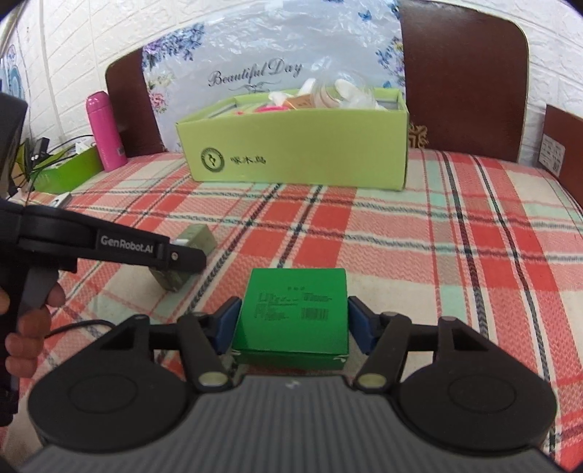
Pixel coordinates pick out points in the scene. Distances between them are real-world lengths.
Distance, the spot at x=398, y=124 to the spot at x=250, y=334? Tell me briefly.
About 22.0 centimeters, straight-line.
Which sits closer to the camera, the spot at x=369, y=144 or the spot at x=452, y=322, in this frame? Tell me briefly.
That would be the spot at x=452, y=322.
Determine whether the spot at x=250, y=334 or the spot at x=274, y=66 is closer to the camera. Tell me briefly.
The spot at x=250, y=334, I think.
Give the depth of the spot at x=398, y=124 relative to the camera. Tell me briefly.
Estimated at 22.5 centimeters.
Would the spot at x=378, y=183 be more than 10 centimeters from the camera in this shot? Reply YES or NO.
YES
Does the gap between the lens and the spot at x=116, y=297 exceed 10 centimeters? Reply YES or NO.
YES
